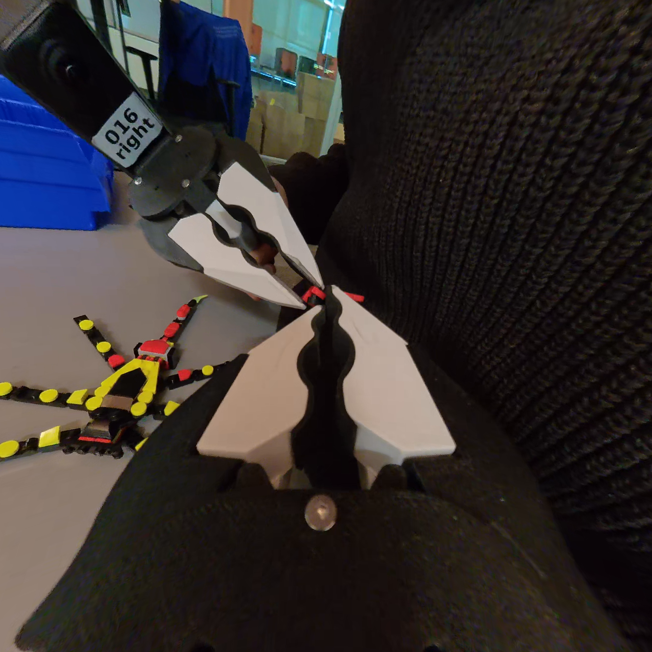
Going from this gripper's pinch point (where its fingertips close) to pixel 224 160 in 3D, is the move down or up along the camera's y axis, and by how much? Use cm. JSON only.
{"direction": "up", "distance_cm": 9.3}

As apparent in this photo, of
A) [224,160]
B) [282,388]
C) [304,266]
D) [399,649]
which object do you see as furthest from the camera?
[224,160]

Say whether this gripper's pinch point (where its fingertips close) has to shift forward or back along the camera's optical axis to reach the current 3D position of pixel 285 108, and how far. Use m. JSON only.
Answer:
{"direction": "forward", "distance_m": 3.523}

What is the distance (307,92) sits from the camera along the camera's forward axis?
3.664m

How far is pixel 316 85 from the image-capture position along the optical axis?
11.831 feet

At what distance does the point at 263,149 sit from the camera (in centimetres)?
379.3

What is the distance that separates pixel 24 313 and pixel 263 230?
0.216 metres

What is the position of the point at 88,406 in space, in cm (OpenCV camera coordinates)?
(-13.9, 4.7, 16.1)

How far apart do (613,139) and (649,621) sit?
0.454 ft

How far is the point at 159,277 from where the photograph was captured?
0.289 m

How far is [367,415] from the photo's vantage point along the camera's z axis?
0.239ft

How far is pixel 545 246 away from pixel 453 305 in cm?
4.2

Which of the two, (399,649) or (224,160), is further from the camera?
(224,160)

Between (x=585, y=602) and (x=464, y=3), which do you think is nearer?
(x=585, y=602)

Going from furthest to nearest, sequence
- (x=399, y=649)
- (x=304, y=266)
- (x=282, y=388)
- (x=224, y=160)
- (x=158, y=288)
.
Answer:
(x=158, y=288) → (x=224, y=160) → (x=304, y=266) → (x=282, y=388) → (x=399, y=649)

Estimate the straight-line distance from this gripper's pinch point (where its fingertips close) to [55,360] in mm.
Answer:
200

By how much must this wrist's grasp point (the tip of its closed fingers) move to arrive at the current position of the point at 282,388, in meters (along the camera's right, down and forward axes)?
(-0.013, 0.033, -0.072)

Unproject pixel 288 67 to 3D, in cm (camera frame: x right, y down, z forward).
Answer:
(-53.9, -368.3, 389.6)

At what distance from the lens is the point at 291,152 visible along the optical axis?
12.972 ft

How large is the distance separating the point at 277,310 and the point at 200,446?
0.237m

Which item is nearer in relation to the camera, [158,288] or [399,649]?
[399,649]

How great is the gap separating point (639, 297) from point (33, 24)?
0.796 ft

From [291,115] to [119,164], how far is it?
446.2 cm

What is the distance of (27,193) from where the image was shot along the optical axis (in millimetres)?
272

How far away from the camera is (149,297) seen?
0.264 meters

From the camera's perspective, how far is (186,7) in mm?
1690

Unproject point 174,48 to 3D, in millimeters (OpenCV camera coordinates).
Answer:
(-974, -1780, 1754)
